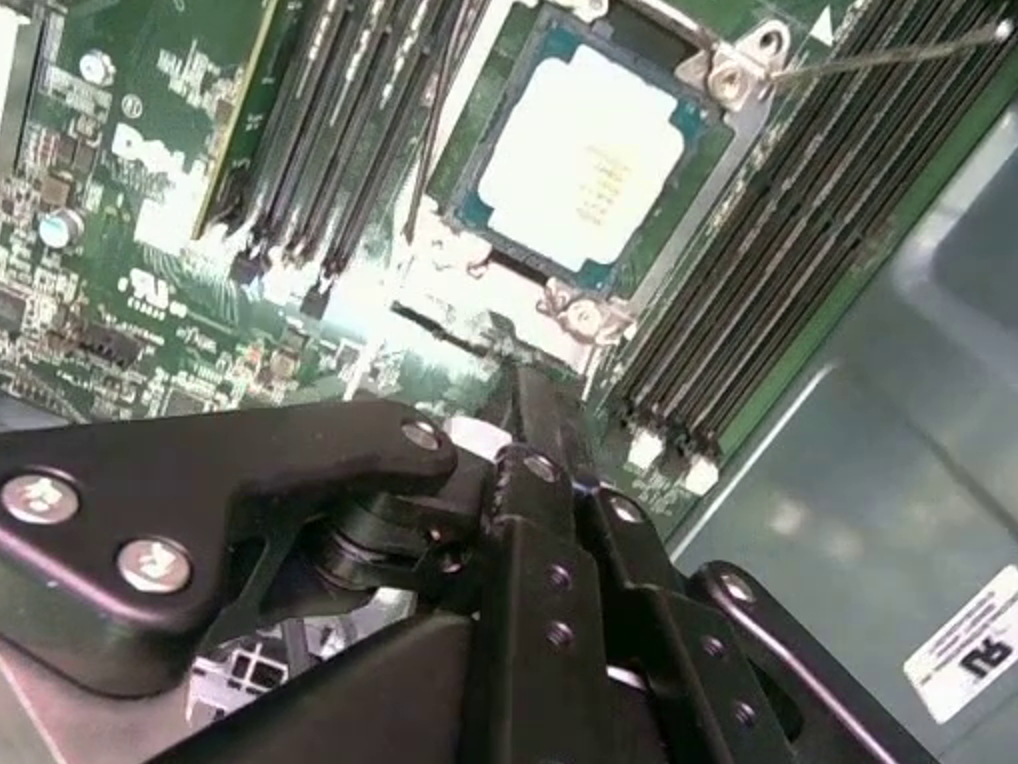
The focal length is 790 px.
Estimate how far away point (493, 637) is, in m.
0.080
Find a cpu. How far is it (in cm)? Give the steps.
Pixel: (591, 153)
Opposite edges: (530, 249), (632, 72)
Size in pixels = sqrt((632 - 530)^2 + (249 - 72)^2) = 204 px
Physical size: about 5.0 cm
Distance = focal length * physical size / size in pixels = 790 * 5.0 / 204 = 19.4 cm
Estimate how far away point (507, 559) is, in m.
0.092
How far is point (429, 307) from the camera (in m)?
0.234
